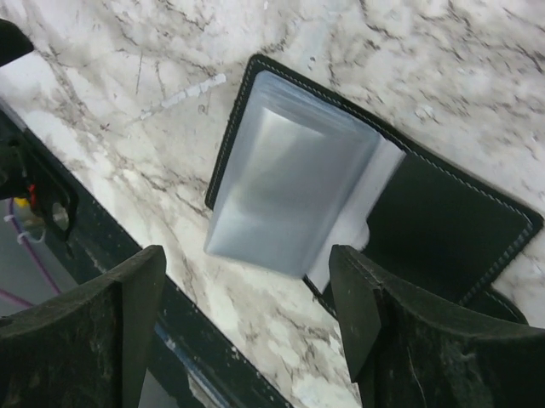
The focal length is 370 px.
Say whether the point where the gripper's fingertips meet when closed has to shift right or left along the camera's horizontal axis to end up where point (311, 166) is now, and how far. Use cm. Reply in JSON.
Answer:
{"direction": "right", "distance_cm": 2.8}

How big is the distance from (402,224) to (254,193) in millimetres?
73

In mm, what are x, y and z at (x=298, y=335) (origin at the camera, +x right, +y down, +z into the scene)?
(17, 87, 243)

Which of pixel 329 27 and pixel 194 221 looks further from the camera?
pixel 194 221

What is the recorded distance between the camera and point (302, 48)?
0.188 metres

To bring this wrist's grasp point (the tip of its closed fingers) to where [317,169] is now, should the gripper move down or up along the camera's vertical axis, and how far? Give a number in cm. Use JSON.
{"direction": "up", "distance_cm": 3.6}

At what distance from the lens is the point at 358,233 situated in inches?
7.37

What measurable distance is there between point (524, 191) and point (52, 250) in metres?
0.463

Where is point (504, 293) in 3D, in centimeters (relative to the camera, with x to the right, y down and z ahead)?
(10.3, 4.0, 16.5)

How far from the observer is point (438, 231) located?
0.167 metres

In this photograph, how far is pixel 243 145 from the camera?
0.190 meters

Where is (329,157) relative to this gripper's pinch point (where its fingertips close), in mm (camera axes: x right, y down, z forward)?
(37, -41, 26)

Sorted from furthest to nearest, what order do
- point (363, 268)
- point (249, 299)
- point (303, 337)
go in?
point (249, 299), point (303, 337), point (363, 268)

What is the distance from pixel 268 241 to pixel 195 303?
0.422 ft

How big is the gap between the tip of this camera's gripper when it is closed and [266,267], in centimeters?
6.6

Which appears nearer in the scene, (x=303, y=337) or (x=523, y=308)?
(x=523, y=308)

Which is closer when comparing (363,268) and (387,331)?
(387,331)

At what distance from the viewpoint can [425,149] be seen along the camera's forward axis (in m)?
0.167

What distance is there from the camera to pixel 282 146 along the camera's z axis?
6.85 inches

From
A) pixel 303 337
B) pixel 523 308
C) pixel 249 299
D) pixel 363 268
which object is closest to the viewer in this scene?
pixel 363 268

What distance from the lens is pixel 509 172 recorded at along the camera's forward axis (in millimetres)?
152

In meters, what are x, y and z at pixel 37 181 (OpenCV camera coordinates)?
(-0.255, -0.024, 0.391)

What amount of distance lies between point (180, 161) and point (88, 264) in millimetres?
199

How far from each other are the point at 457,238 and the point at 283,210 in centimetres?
8.2

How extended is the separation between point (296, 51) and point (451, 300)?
0.143 metres

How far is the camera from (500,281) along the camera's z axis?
164 mm

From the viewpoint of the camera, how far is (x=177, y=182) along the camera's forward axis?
0.271 metres
